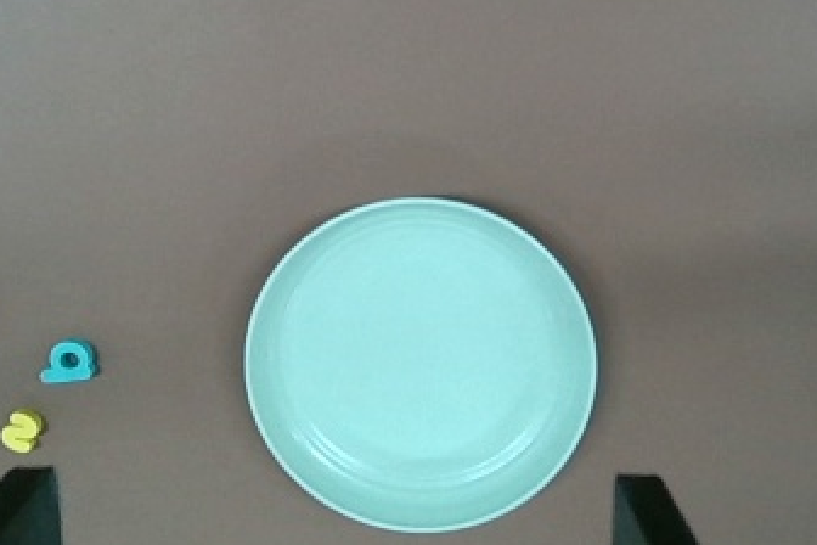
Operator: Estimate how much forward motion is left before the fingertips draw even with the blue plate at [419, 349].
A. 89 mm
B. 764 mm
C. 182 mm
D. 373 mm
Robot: D. 373 mm
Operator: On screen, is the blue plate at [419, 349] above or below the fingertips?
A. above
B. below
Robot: A. above
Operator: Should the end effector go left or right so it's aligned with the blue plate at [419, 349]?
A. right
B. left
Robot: A. right
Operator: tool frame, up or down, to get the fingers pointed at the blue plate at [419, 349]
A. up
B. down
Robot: B. down
